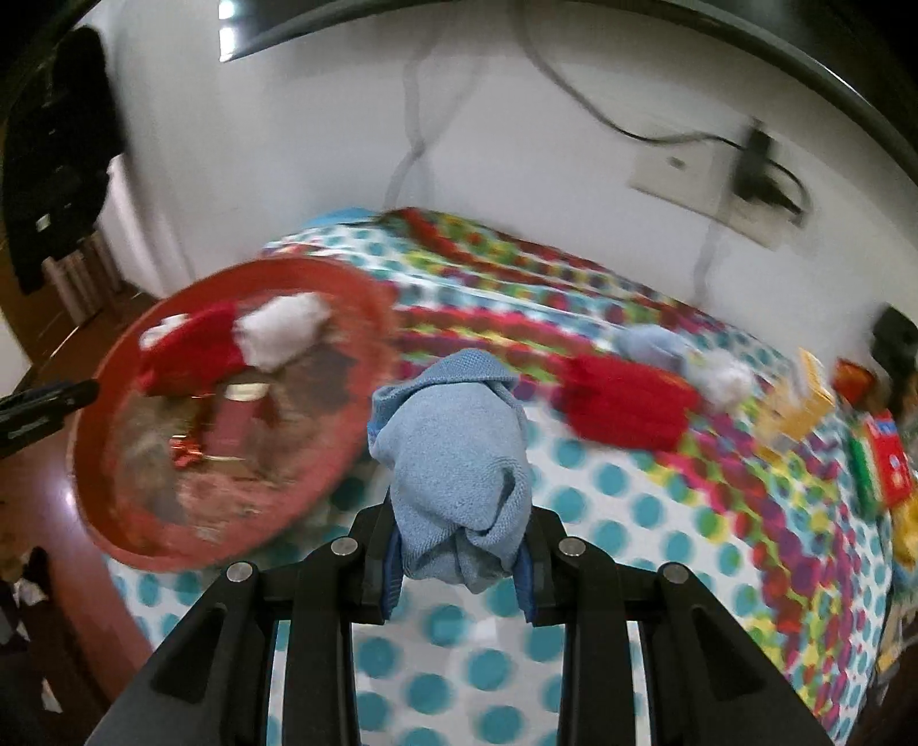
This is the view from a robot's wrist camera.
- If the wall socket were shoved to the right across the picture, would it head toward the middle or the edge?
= the edge
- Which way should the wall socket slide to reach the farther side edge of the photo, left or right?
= left
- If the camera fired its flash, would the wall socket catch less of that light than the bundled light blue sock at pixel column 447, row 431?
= yes
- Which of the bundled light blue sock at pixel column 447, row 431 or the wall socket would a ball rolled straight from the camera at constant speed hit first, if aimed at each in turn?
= the bundled light blue sock
